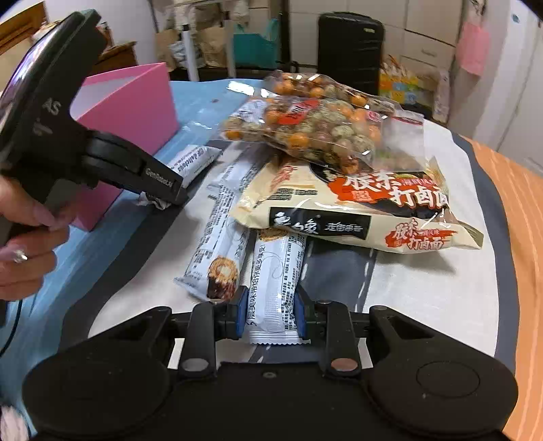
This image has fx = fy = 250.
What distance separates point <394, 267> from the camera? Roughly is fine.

It's about 18 centimetres away.

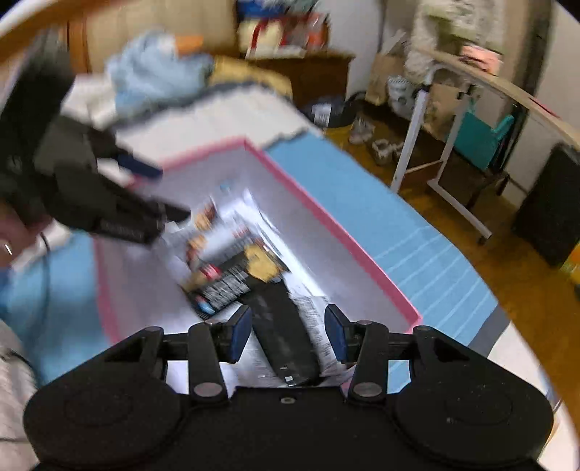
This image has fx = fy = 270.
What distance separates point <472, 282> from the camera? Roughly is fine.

It's about 33 centimetres away.

